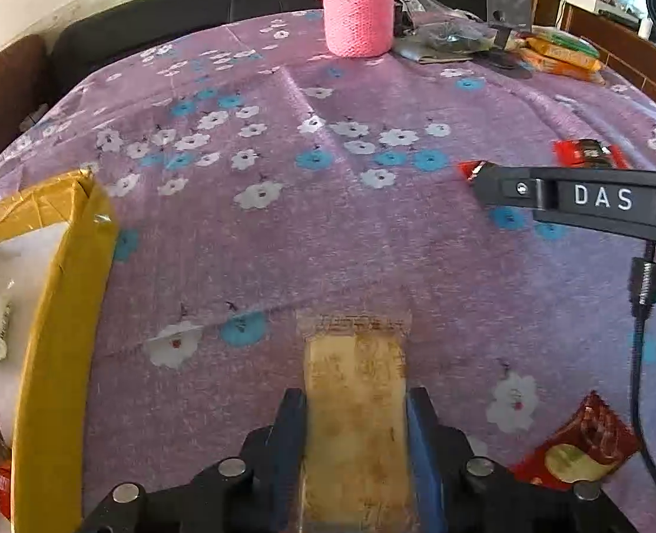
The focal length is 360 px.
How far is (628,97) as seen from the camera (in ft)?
1.046

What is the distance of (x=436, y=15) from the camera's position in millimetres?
480

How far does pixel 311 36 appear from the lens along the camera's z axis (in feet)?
1.400

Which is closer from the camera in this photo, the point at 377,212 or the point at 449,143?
the point at 377,212

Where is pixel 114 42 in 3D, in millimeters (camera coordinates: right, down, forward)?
(-862, -918, 1061)

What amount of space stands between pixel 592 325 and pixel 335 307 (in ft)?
0.402

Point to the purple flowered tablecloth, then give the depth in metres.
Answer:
(350, 237), 0.179 metres

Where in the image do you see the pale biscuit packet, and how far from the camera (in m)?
[355, 425], 0.108 m

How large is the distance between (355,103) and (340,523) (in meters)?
0.275

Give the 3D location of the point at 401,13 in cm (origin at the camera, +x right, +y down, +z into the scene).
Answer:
(8.7, -33.7, 38.8)

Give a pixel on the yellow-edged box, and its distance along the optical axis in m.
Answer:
[61,331], 0.117 m

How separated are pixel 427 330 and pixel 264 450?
0.086 metres

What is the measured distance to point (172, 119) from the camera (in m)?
0.267

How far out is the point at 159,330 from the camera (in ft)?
0.490

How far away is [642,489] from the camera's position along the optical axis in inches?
3.30

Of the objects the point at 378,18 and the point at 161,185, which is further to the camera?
the point at 378,18

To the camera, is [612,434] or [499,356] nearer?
[612,434]

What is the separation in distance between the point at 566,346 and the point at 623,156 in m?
0.223

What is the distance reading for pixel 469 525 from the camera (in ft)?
0.185

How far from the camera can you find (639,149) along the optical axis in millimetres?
240
